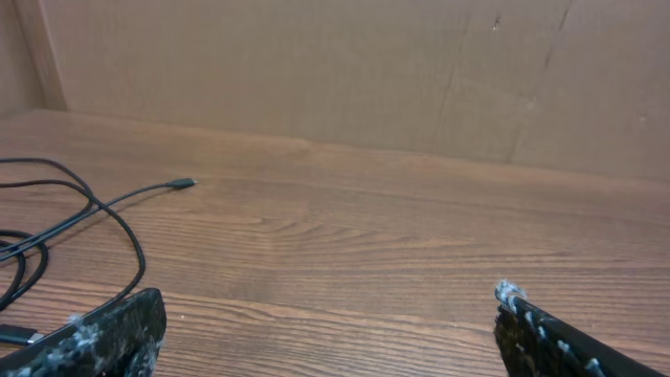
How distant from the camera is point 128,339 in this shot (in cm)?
7.8

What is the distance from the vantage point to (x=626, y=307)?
33.5 centimetres

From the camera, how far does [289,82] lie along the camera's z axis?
1.875ft

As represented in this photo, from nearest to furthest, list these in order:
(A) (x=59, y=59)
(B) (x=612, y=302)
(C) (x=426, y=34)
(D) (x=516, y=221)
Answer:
(B) (x=612, y=302) → (D) (x=516, y=221) → (C) (x=426, y=34) → (A) (x=59, y=59)

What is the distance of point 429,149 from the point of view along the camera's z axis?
0.617 metres

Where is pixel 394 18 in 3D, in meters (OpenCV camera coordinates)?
(0.088, -0.262, 0.517)

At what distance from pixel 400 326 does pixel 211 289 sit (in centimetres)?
16.8

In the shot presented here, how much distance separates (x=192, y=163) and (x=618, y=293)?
54.6 cm

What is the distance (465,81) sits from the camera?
1.827ft

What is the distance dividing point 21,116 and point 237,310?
59.2 cm

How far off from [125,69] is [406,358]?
61.7 cm

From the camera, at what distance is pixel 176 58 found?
1.840 ft

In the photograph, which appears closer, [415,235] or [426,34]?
[415,235]

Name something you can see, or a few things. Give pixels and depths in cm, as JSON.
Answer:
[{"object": "cardboard wall", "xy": [345, 72], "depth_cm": 55.9}]

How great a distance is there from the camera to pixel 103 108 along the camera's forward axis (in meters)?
0.610

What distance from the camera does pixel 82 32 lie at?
21.63 inches

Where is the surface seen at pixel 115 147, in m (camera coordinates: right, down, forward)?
(-0.340, -0.066, 0.520)

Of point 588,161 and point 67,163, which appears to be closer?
point 67,163
